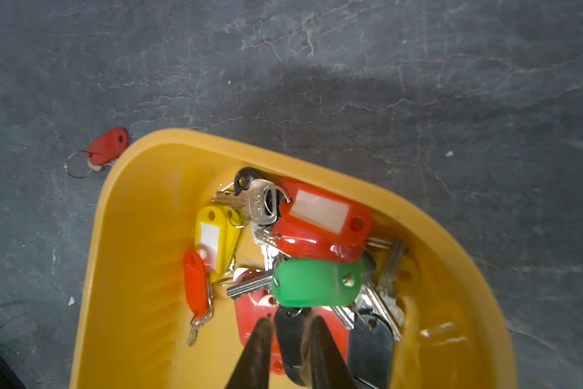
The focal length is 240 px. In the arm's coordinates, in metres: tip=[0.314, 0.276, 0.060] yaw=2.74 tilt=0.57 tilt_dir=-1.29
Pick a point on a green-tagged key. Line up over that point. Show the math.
Green-tagged key: pixel (308, 283)
Spot straight below the gripper: (313, 291)
Error right in the picture: about -0.002 m
Error up in the picture: about 0.003 m
Picture right, in the arm's axes = (cos(yaw), sin(yaw)) = (cos(2.74), sin(2.74)) = (-0.920, 0.391)
Picture up, in the arm's axes = (-sin(yaw), cos(yaw)) = (-0.391, -0.920)
Move = error right * picture right + error up * picture up = -0.002 * (-0.920, 0.391) + 0.003 * (-0.391, -0.920) = (0.001, -0.004) m
New position = tip + move = (0.314, 0.276) + (0.001, -0.004) = (0.315, 0.272) m
Distance to move = sqrt(0.001^2 + (-0.004)^2) = 0.004 m
Lined up already (within 0.02 m)? 0.004 < 0.02, so yes
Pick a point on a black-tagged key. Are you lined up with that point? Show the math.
Black-tagged key: pixel (372, 342)
Spot straight below the gripper: (313, 291)
Error right in the picture: about 0.028 m
Error up in the picture: about -0.025 m
Picture right, in the arm's axes = (cos(yaw), sin(yaw)) = (cos(2.74), sin(2.74)) = (-0.920, 0.391)
Picture up, in the arm's axes = (-sin(yaw), cos(yaw)) = (-0.391, -0.920)
Move = error right * picture right + error up * picture up = 0.028 * (-0.920, 0.391) + (-0.025) * (-0.391, -0.920) = (-0.016, 0.034) m
New position = tip + move = (0.314, 0.276) + (-0.016, 0.034) = (0.298, 0.310) m
Distance to move = sqrt((-0.016)^2 + 0.034^2) = 0.038 m
Lined up (within 0.02 m)? 0.038 >= 0.02, so no
